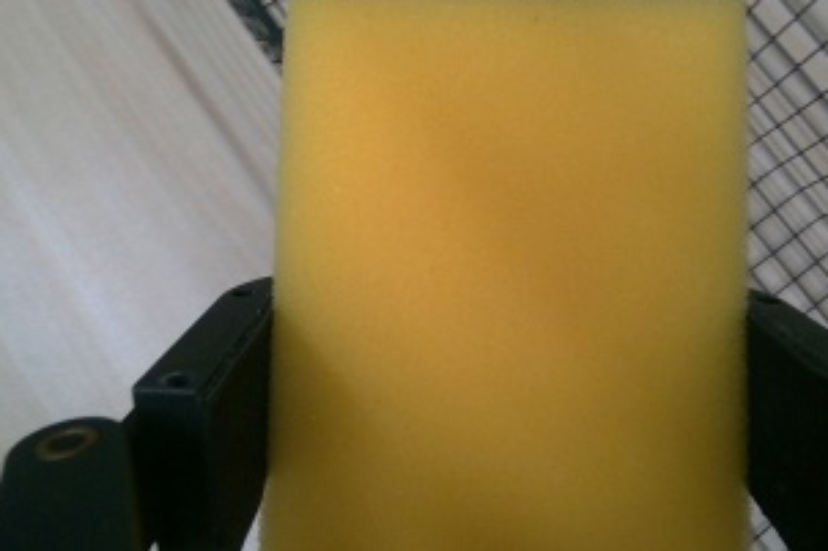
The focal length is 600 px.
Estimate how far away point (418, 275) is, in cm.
8.2
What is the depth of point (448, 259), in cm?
8.2
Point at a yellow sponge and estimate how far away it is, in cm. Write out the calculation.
Position in the image: (505, 398)
Edge pixels: (278, 291), (744, 291)
Size in pixels = 744 - 278 = 466 px
Real size: about 6.5 cm
Distance = focal length * real size / size in pixels = 600 * 6.5 / 466 = 8.4 cm
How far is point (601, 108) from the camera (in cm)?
8.3
